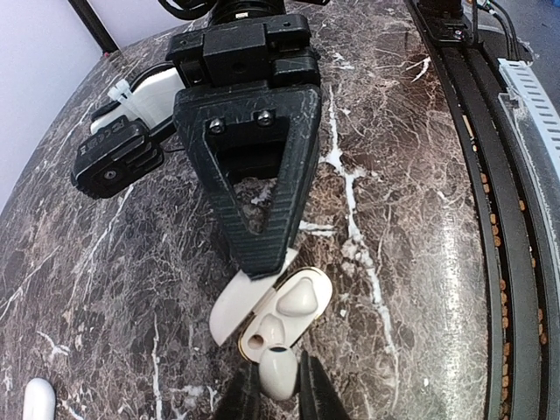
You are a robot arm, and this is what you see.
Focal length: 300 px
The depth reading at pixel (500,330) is 143 mm.
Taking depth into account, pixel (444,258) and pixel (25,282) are 454 mm apart.
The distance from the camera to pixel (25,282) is 289 mm.
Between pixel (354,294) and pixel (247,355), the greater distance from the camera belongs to pixel (354,294).
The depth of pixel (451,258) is 177 mm.
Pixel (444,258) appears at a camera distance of 179 mm.
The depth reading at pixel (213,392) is 177 mm.
